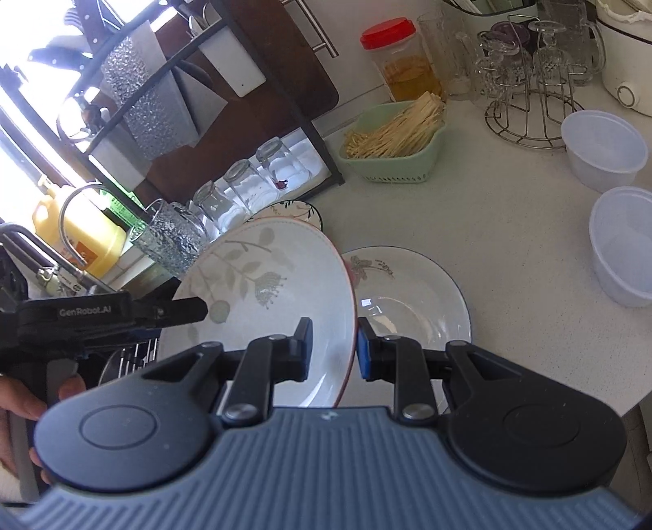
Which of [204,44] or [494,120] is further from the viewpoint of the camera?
[494,120]

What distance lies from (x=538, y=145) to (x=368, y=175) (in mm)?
239

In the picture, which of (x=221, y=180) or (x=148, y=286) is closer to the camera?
(x=221, y=180)

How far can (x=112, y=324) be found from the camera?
134 mm

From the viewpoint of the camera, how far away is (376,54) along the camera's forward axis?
0.388 metres

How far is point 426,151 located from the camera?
0.311 meters

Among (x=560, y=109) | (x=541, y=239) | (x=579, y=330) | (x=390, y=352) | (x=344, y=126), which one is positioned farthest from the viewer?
(x=344, y=126)

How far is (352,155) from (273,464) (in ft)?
1.281

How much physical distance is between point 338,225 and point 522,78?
1.150 ft

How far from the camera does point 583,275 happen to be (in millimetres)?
204

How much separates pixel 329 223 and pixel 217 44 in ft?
0.915

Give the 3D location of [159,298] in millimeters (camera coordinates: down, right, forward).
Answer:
(105, -374, 579)

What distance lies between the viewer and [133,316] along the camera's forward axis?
0.145m

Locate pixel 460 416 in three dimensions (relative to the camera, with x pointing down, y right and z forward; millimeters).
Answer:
(34, 26, 51)

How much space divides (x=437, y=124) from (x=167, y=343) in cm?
34.7

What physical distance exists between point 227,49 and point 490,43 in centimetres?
32.9

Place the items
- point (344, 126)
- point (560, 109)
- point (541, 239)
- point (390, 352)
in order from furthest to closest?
point (344, 126), point (560, 109), point (541, 239), point (390, 352)

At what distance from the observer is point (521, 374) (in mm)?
62

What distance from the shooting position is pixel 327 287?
0.166 m

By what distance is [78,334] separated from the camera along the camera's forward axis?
0.125m

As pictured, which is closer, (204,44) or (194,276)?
(194,276)

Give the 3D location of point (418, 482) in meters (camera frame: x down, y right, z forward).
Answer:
(0.037, 0.014, 0.036)

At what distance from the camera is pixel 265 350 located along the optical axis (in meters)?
0.083
